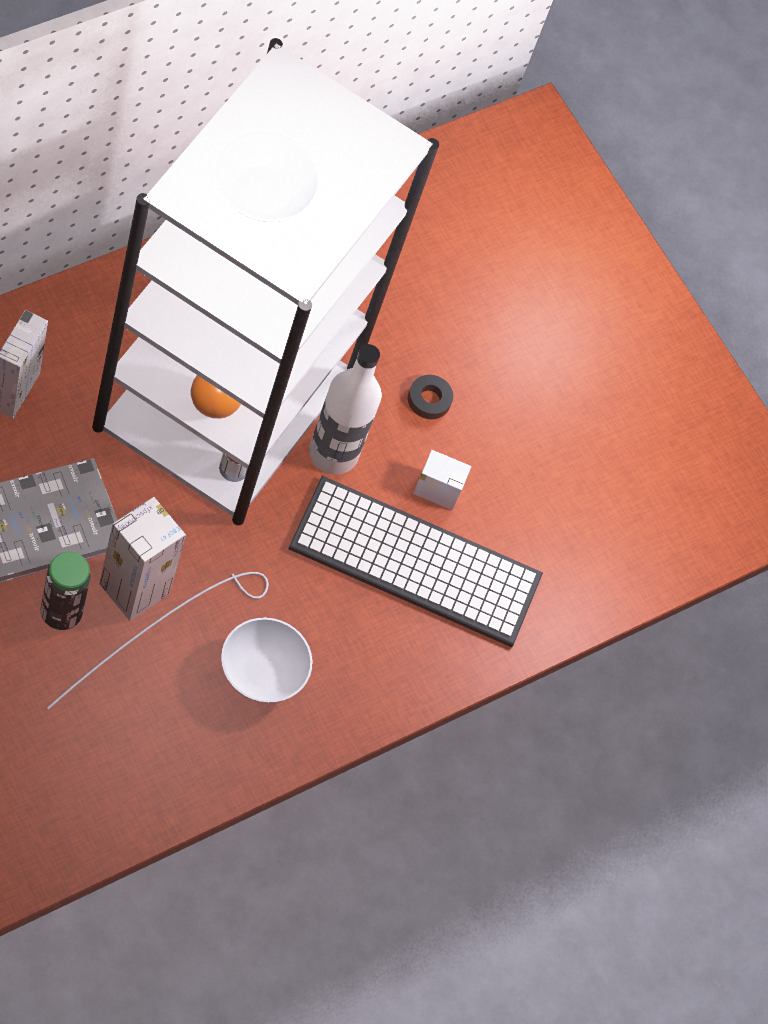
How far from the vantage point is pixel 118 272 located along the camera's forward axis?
14.062ft

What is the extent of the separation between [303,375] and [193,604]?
0.397 metres

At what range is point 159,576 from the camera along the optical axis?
3.960 metres

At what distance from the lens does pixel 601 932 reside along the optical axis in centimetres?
462.2

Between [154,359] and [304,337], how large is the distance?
37.2cm

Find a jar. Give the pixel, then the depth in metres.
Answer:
[65,591], 3.895 metres

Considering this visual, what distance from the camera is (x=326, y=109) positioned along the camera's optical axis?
372.3 cm

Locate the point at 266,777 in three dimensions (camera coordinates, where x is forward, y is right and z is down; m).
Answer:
(3.968, -0.165, 0.373)

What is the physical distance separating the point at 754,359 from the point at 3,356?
1.688 metres

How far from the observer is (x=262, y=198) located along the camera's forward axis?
143.26 inches

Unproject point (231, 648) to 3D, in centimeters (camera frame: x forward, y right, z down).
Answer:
(402.1, -21.7, 19.4)

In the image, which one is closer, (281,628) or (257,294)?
(257,294)

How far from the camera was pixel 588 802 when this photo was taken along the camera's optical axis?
472.0 cm

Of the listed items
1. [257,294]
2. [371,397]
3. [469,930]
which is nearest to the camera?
[257,294]

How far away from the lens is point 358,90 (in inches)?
174.31

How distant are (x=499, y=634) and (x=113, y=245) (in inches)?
35.74

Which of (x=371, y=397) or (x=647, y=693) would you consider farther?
(x=647, y=693)

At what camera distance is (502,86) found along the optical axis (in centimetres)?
468.6
